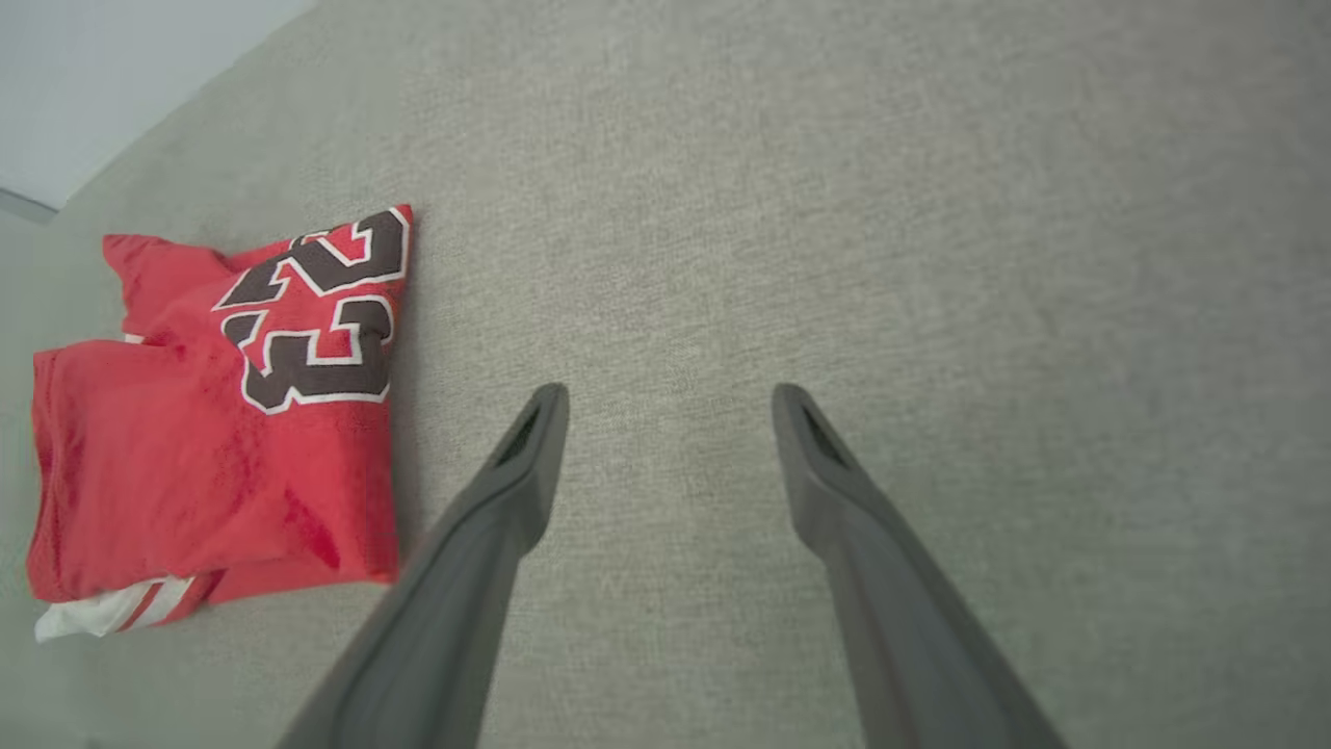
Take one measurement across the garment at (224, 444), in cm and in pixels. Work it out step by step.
Real size ≈ 16.6 cm
Edge pixels: (204, 248), (241, 599)
Size in pixels = √((241 − 204)² + (599 − 248)²) = 353 px
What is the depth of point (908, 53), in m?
0.158
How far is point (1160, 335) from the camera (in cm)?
12.1
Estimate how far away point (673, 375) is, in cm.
16.1
